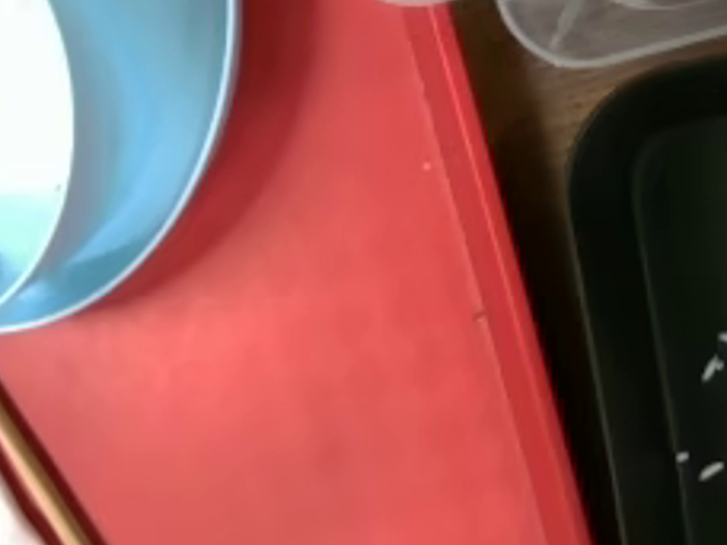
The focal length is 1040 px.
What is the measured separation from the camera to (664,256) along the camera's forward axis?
25.6 centimetres

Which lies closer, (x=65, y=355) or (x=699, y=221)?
(x=699, y=221)

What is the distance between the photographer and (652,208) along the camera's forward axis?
25.6 cm

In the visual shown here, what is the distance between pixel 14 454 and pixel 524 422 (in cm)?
16.6

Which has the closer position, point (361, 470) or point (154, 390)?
point (361, 470)

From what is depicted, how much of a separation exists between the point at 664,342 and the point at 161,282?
14.6cm

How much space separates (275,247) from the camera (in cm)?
29.5

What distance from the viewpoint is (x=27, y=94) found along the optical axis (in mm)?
314

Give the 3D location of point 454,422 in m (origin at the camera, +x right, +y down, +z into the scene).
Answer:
(0.025, 0.041, 0.281)

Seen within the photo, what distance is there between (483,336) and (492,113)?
0.191 ft

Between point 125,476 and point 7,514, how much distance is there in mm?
45

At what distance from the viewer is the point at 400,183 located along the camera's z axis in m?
0.279

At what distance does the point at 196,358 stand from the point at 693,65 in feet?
0.540

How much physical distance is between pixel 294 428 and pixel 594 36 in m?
0.135

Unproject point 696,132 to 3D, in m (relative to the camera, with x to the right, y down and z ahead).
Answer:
(0.081, -0.034, 0.250)

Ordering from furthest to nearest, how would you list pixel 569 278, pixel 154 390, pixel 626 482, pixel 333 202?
pixel 154 390
pixel 333 202
pixel 569 278
pixel 626 482

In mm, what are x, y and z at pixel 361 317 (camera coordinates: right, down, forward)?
(0, 13, 287)

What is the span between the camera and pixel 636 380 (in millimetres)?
251

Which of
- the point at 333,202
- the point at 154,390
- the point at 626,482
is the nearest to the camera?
the point at 626,482

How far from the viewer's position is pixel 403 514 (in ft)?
0.950

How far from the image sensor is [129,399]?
0.319m

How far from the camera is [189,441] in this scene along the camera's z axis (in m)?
0.313
